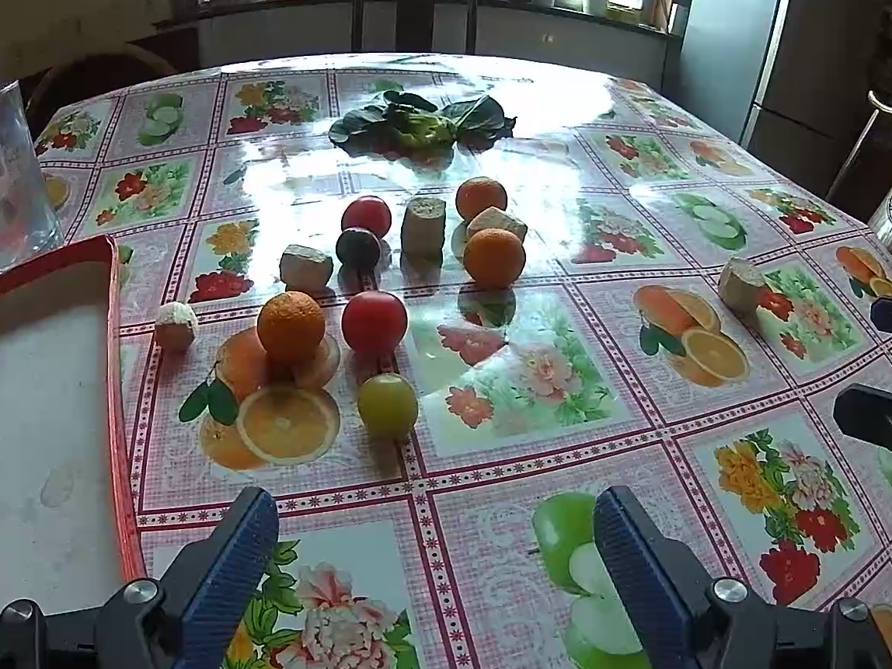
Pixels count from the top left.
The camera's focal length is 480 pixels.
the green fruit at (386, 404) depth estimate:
0.19 m
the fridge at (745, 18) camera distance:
1.00 m
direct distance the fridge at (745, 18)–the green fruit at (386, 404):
1.73 m
